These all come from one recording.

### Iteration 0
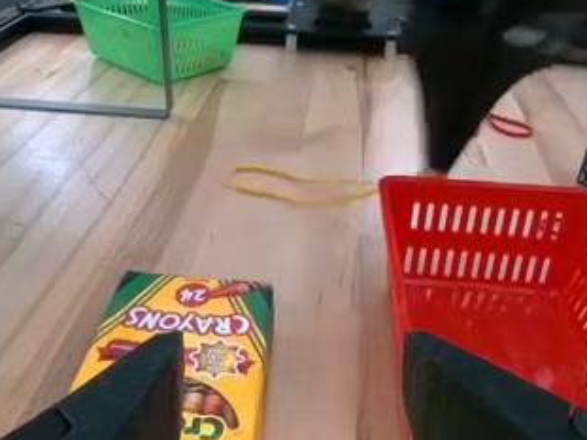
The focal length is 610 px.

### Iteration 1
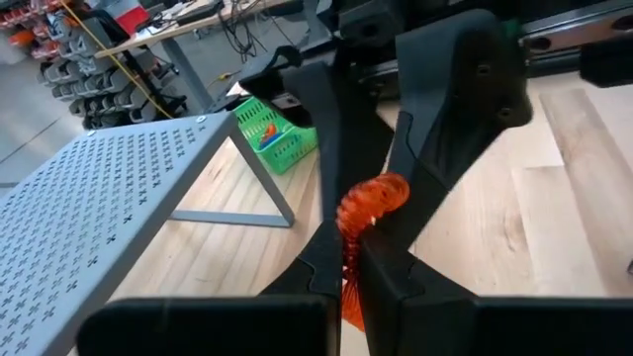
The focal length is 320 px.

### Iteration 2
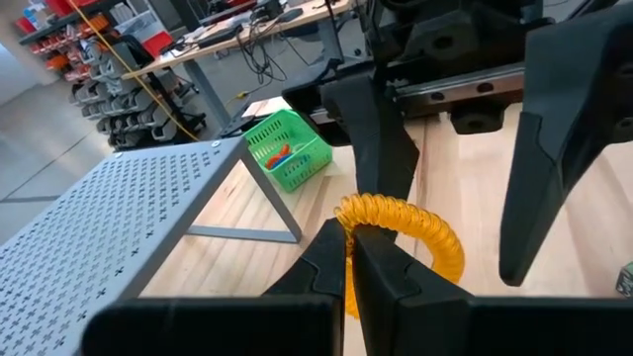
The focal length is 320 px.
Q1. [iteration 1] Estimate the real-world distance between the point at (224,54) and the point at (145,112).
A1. 1275 mm.

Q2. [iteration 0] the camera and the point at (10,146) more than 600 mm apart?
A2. No.

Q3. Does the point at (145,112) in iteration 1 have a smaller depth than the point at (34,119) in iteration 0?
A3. No.

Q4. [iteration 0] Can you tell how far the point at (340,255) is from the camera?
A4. 358 mm.

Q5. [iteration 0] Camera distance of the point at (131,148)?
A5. 465 mm.

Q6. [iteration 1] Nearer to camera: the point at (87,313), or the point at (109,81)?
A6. The point at (87,313).

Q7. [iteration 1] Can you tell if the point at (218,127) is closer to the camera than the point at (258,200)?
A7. Yes.

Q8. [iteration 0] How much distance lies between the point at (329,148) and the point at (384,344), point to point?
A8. 218 mm.

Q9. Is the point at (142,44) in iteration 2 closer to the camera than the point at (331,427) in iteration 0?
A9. No.

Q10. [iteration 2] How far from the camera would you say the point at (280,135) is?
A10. 577 mm.

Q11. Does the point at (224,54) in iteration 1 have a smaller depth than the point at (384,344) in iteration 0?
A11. No.

